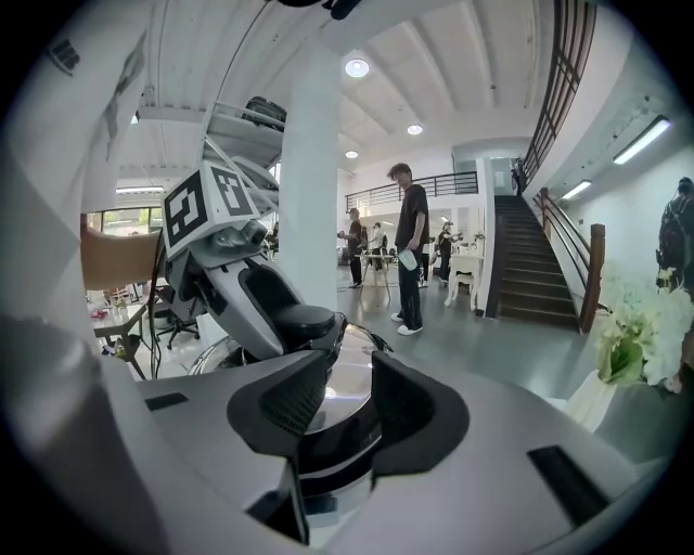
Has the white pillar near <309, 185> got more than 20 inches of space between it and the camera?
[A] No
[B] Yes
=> [B] Yes
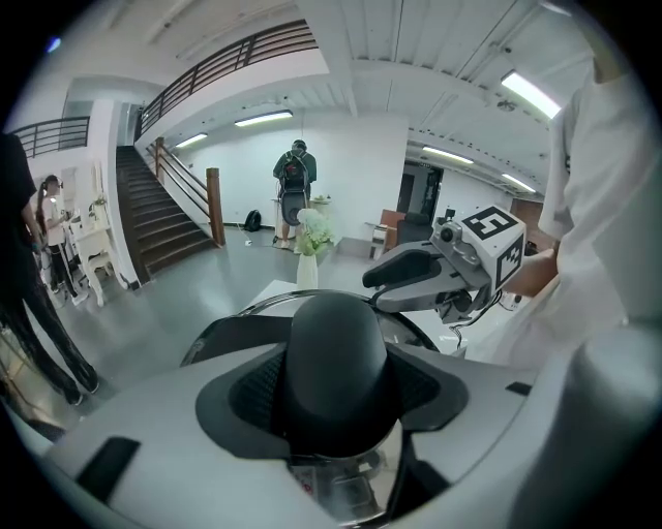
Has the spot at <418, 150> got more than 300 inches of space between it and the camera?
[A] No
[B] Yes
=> [A] No
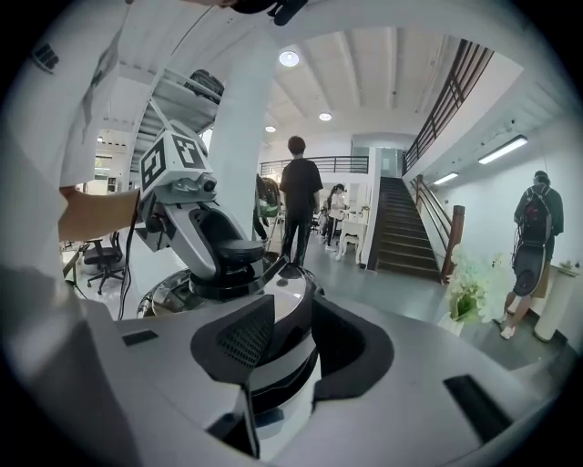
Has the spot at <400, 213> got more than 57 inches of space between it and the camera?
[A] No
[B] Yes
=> [B] Yes
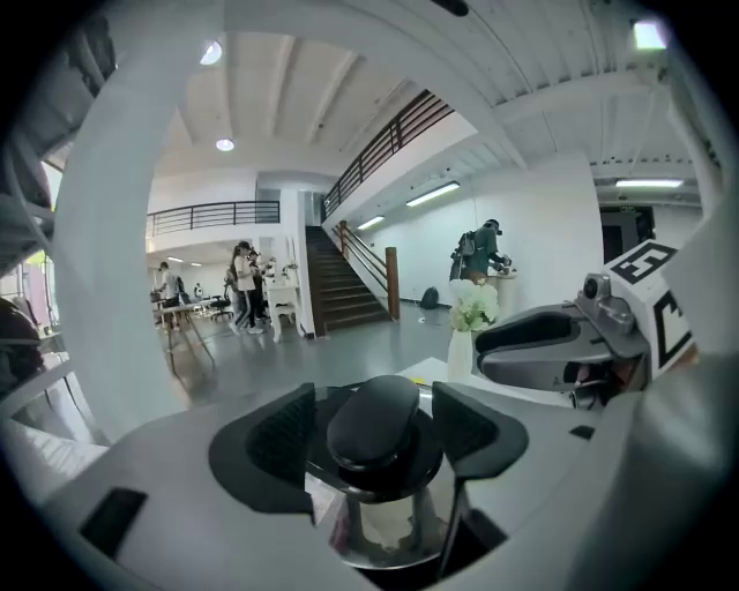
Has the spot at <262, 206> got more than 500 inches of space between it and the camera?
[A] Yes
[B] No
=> [B] No
